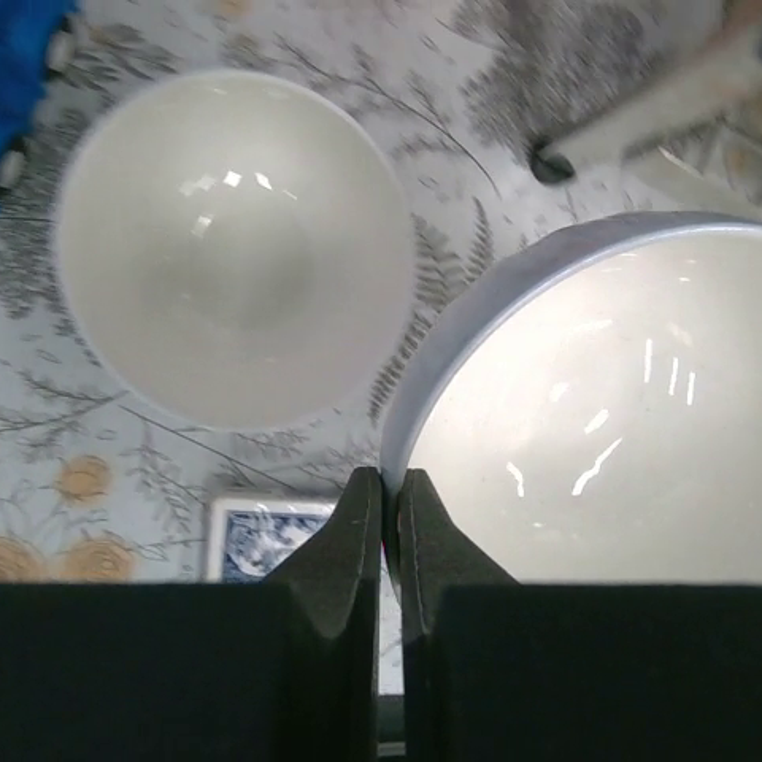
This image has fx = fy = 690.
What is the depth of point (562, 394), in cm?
17.8
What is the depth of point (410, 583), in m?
0.083
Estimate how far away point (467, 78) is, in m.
0.298
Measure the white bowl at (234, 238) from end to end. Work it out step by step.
Real span ≈ 11.0 cm
Opposite edges: (54, 249), (411, 249)
Span in pixels = 411 - 54 = 357 px
